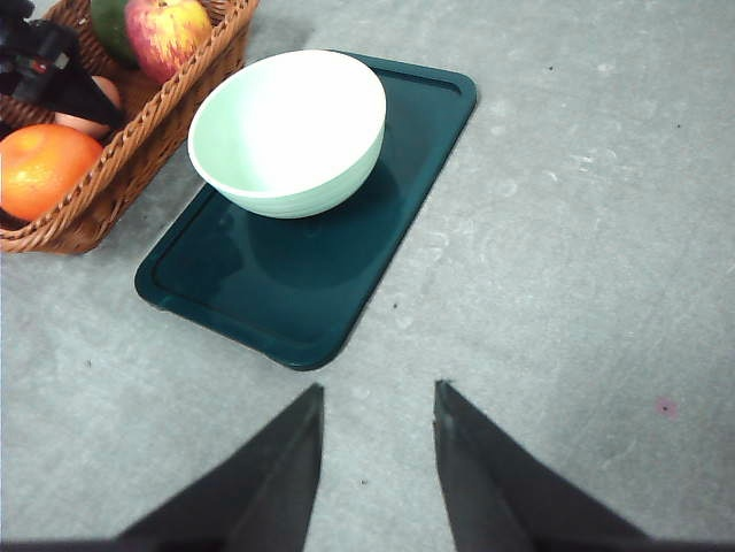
Which side edge of the image is the basket @ x=159, y=112 close to, right or left? Answer: Left
If the basket @ x=159, y=112 were knocked straight sideways toward the farther of the photo's left and right edges, which edge would it head for, left or right? Answer: Right
